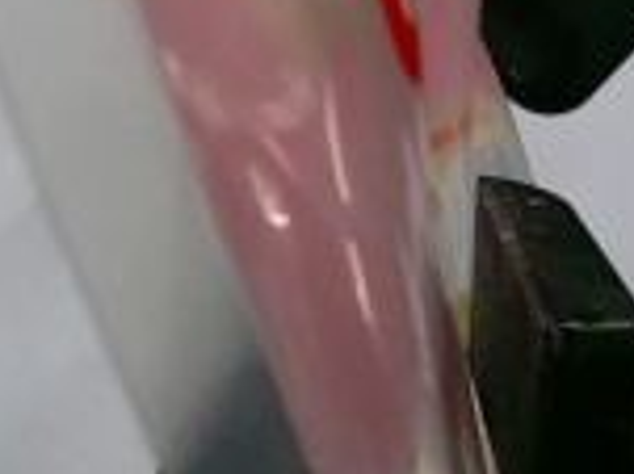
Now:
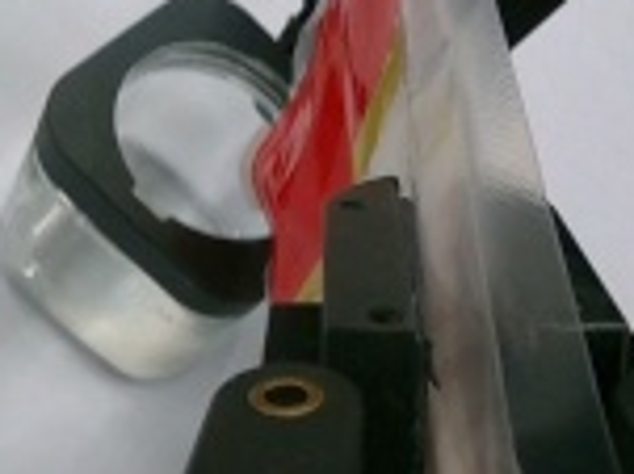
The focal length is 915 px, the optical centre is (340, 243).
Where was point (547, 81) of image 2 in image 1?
[619, 108]
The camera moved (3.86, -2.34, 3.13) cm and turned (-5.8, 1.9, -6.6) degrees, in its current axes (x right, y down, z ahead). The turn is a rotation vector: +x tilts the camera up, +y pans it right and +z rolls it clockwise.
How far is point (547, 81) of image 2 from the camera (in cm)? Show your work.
Match in image 1: (619, 108)
Lens distortion: small
With the camera's turn undone = (619, 108) rotated by (5.8, -1.9, 6.6) degrees = (610, 45)
Parallax in x = 610 - 547 = 63 px
Pixels from centre = 610 - 340 = 270 px
Depth = (focal length * move right - pixels from centre * move ahead) / parallax = (915 * 3.86 - 270 * 3.13) / 63 = (3531.9 - 845.1) / 63 = 2686.8 / 63 = 42.6 cm
